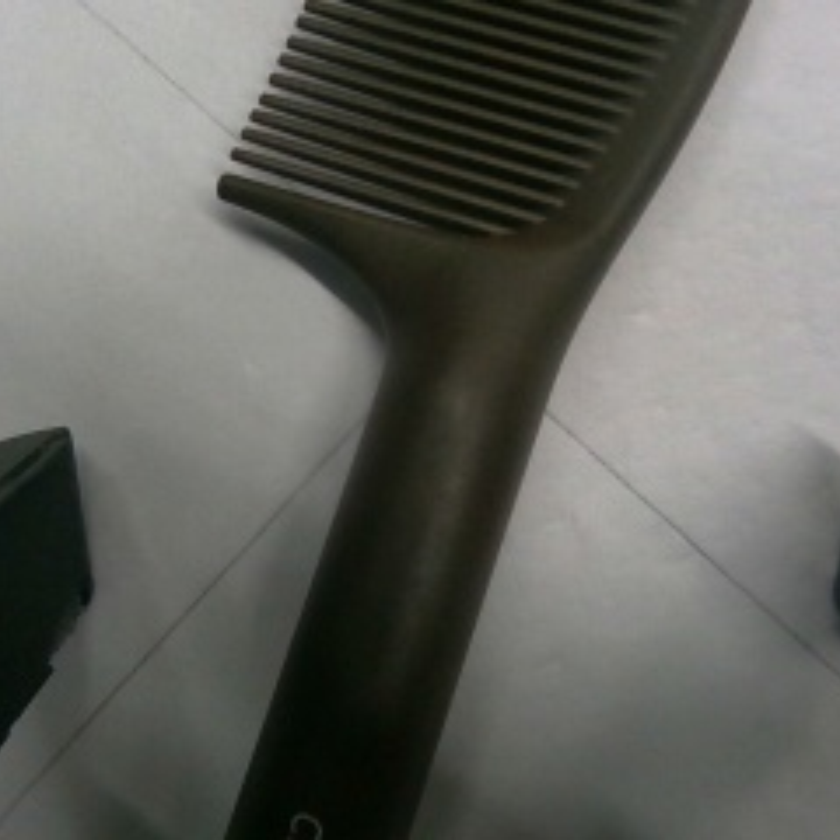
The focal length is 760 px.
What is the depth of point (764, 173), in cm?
9.9
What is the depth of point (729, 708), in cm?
9.6
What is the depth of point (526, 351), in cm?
8.5
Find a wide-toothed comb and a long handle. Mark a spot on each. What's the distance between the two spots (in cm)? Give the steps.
Wide-toothed comb: pixel (460, 138), depth ≈ 9.2 cm
Long handle: pixel (348, 743), depth ≈ 7.6 cm
Gap across the image ≈ 6.8 cm
Depth gap = 9.2 − 7.6 = 1.6 cm
Straight-line distance = √(gap across the image² + depth gap²) = √(6.8² + 1.6²) = 7.0 cm
